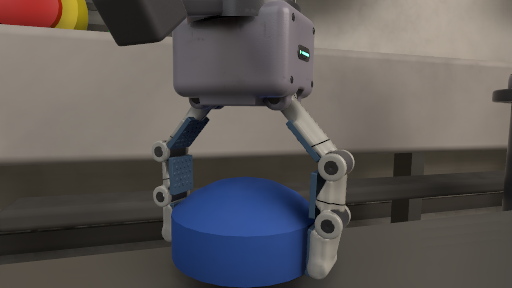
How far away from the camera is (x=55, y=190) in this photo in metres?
2.02

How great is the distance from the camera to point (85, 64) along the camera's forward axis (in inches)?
23.18

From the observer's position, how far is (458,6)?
3.367ft

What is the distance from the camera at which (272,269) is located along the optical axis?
0.18 m

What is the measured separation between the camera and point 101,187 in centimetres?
209.2

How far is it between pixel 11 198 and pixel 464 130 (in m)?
2.27

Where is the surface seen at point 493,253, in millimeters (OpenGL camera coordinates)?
(177, -82, -250)

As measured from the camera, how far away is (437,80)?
0.82 m

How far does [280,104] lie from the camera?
0.615ft

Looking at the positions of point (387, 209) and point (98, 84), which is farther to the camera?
point (387, 209)

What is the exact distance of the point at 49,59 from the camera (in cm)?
57.2

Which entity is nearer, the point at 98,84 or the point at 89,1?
the point at 98,84

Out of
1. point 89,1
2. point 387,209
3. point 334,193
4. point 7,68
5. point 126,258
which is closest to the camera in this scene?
point 334,193

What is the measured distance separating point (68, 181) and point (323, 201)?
2.20 m

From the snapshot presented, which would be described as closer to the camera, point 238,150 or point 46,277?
point 46,277

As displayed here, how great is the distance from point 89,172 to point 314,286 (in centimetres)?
214.4

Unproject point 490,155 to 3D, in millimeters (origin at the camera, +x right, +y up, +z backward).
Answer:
(2129, -104, -3047)

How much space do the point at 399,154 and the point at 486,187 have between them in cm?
160.5

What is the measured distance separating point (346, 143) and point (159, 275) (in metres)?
0.62

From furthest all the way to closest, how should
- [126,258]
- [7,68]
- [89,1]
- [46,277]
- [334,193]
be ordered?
[89,1]
[7,68]
[126,258]
[46,277]
[334,193]

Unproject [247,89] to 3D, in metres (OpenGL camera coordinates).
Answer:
(-0.005, 0.030, -0.182)

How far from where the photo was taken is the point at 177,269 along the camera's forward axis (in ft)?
0.72

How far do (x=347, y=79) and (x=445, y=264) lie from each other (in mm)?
568
